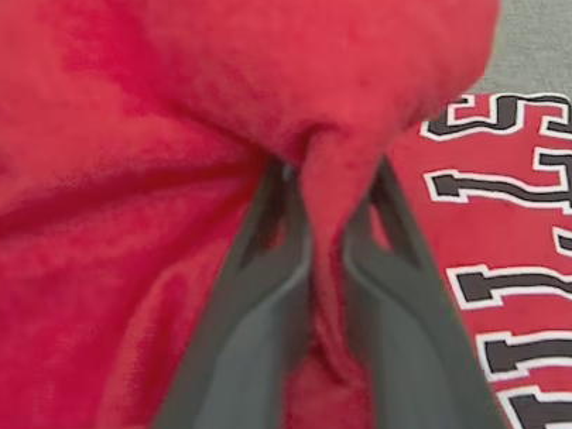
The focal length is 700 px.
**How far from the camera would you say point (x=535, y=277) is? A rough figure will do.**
~20 centimetres

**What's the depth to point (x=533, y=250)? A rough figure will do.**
~20 centimetres

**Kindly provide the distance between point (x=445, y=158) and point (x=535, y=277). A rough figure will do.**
~4 centimetres

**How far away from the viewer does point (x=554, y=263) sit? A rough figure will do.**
~20 centimetres

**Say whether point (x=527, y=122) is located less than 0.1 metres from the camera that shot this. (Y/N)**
N

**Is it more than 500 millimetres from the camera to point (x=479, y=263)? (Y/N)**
N

